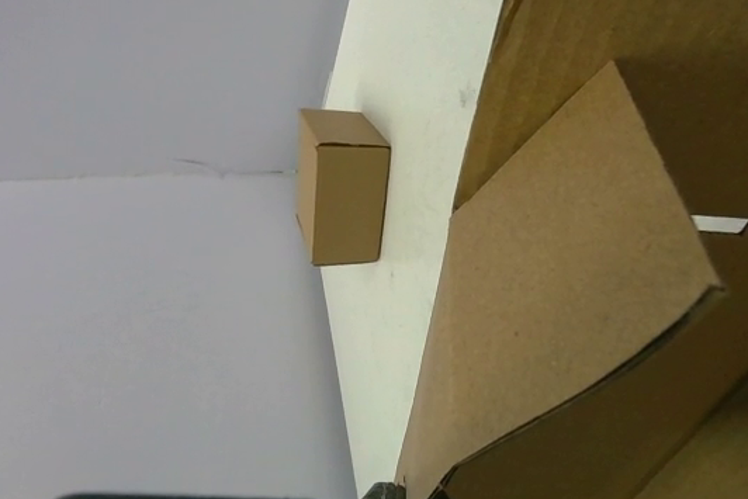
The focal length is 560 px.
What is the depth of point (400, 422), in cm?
46.9
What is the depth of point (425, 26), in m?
0.347
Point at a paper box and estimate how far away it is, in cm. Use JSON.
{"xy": [343, 151], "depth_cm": 43.0}
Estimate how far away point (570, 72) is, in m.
0.100
